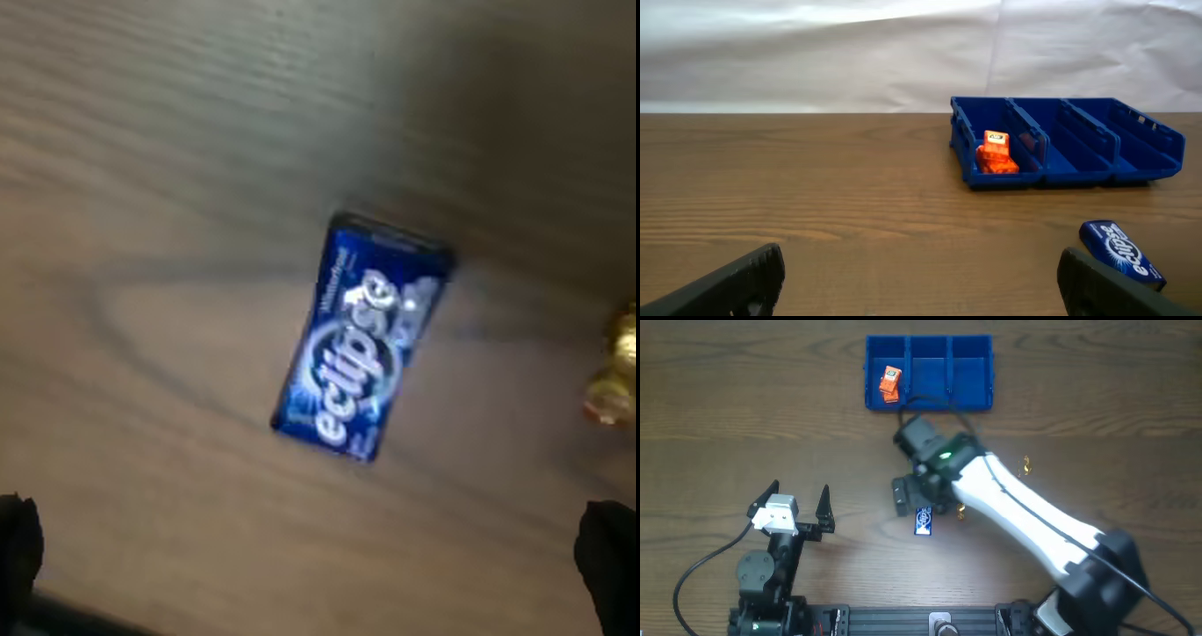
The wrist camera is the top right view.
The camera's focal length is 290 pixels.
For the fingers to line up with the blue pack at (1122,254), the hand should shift 195mm right.
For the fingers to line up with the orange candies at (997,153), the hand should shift 98mm right.
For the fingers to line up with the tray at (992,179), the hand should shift 85mm right.
